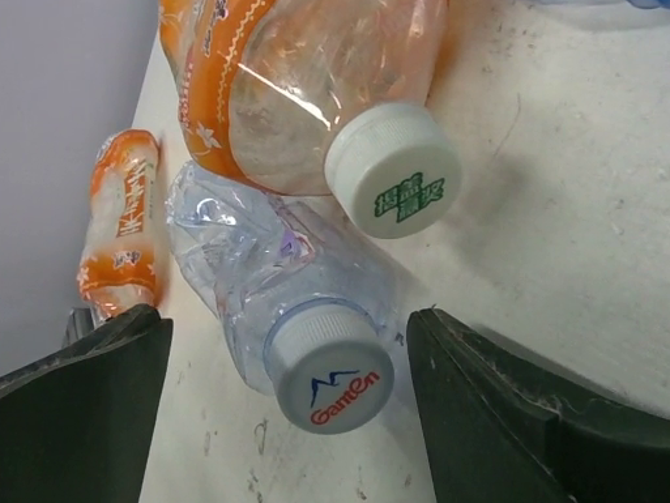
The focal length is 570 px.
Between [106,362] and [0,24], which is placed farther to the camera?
[0,24]

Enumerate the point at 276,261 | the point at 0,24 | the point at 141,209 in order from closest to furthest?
the point at 276,261
the point at 141,209
the point at 0,24

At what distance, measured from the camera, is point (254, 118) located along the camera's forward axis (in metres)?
0.16

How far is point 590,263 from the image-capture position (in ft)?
0.42

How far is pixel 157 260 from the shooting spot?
394 millimetres

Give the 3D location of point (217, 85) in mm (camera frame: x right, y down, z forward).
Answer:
(-34, -47, 159)

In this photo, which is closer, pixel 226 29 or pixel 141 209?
pixel 226 29

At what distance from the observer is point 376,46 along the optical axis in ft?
0.49

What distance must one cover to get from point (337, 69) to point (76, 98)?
22.29 inches

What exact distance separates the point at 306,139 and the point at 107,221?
31.5cm

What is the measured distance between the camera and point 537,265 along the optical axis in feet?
0.46

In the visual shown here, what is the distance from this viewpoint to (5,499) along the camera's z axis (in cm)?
6.4

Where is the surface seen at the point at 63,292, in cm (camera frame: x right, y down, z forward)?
(-33.8, 5.0, 68.3)

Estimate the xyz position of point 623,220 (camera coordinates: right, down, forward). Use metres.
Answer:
(0.061, -0.007, 0.124)

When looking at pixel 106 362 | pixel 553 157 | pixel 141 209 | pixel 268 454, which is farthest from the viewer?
pixel 141 209

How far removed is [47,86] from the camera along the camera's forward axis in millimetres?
601

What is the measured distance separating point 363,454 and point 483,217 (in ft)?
0.27

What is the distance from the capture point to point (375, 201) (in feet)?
0.44

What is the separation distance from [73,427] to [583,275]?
4.21 inches

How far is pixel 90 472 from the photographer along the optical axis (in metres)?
0.09

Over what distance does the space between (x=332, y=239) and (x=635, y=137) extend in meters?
0.09

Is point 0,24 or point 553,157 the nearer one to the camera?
point 553,157

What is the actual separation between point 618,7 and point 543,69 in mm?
21
